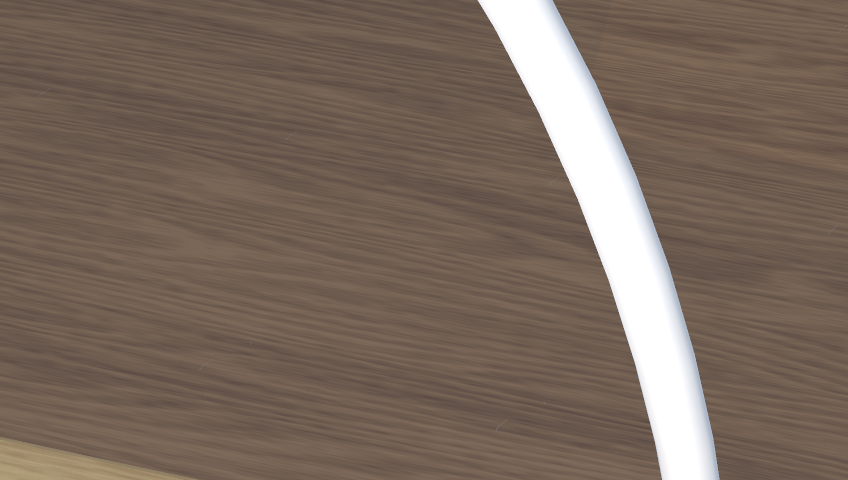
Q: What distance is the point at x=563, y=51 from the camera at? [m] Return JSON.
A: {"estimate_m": 0.18}
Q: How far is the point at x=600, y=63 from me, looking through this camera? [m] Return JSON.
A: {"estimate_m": 1.73}
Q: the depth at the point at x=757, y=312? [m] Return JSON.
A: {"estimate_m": 1.50}
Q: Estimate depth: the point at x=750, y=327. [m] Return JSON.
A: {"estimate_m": 1.49}
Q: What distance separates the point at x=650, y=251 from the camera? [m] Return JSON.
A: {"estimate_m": 0.19}
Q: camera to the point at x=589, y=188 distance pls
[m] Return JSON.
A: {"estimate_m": 0.18}
